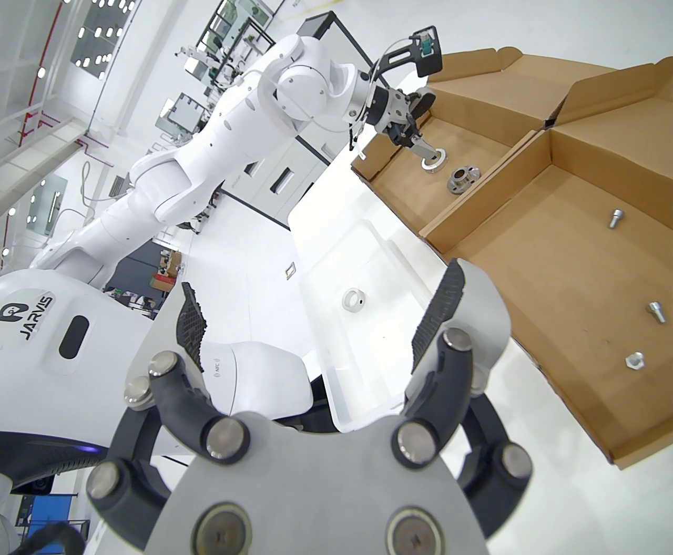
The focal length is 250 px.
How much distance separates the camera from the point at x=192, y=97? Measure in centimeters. Close to 491 cm.
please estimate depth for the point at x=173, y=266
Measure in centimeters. Depth: 475 cm.
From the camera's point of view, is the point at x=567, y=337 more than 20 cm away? yep
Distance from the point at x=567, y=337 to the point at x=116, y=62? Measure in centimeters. 702 cm or so.
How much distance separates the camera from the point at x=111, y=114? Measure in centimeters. Its depth is about 485 cm.
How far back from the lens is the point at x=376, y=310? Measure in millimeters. Depth: 483 mm.
